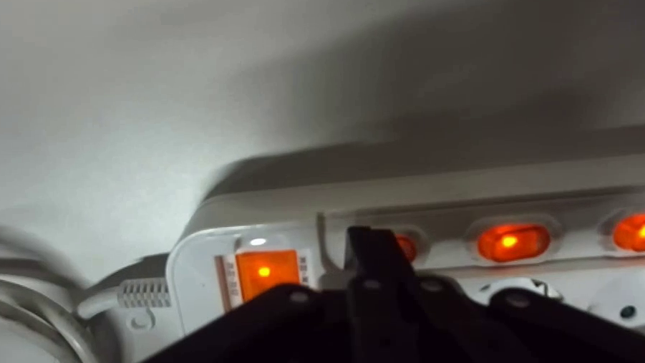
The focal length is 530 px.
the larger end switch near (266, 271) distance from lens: 7.1 in
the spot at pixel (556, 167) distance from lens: 7.5 in
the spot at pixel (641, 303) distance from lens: 7.7 in
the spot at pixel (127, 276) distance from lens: 8.8 in
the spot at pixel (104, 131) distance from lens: 8.0 in
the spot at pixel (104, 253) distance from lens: 8.7 in
